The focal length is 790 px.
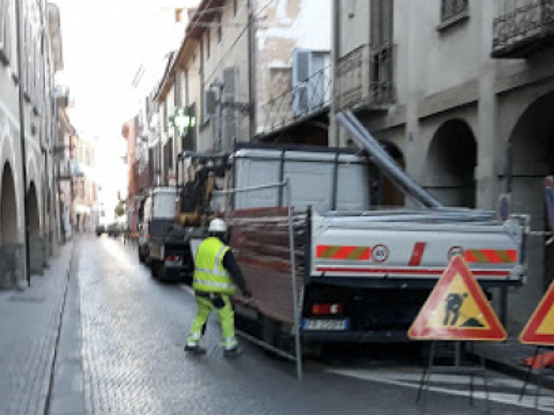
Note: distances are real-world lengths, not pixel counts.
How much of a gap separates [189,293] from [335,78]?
18.8 ft

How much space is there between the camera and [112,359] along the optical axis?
9.26 meters

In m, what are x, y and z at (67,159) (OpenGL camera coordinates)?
(-13.13, 2.99, -50.08)

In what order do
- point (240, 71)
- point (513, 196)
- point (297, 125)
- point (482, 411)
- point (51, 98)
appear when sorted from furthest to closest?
point (51, 98), point (240, 71), point (297, 125), point (513, 196), point (482, 411)

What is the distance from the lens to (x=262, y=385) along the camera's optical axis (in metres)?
7.71

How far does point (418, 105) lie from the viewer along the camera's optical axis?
41.7ft

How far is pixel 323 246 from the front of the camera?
7.59 m

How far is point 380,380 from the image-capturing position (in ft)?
26.1

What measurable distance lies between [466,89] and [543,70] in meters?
2.05

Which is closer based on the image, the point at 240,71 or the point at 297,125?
the point at 297,125

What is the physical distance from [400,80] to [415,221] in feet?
19.0

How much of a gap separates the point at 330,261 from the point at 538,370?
2371 millimetres

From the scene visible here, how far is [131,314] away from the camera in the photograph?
13.5m

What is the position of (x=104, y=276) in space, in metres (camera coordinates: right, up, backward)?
(-4.91, -1.97, -22.65)

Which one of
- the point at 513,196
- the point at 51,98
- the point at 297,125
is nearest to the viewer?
the point at 513,196

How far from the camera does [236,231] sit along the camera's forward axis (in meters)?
10.6

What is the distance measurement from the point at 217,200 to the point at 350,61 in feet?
13.5

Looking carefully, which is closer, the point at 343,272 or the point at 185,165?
the point at 343,272

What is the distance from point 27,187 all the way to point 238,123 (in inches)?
390

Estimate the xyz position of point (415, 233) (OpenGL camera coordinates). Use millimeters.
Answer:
(1385, -258, -7819)

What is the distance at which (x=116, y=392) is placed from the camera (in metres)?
7.52

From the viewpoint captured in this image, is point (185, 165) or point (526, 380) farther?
point (185, 165)

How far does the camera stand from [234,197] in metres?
11.7
